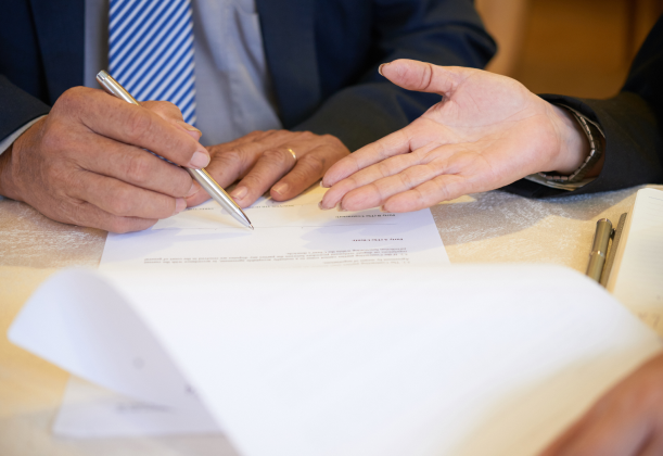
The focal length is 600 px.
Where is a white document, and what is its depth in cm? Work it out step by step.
Location: (279, 238)
Opposite edges: (106, 244), (438, 235)
Apparent size = sqrt((438 - 106)**2 + (244 - 235)**2) = 332 px
Actual size ~ 20.1 cm
Distance from the camera = focal length * actual size / apparent size = 600 * 20.1 / 332 = 36.3 cm
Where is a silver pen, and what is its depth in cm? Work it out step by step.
Location: (193, 173)
Opposite edges: (99, 72), (252, 228)
Apparent size = sqrt((252 - 99)**2 + (228 - 72)**2) = 219 px
Actual size ~ 13.5 cm
Distance from the camera = focal length * actual size / apparent size = 600 * 13.5 / 219 = 37.0 cm
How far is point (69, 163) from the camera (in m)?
0.35
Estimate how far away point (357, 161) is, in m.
0.39
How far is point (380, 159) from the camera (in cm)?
39.5
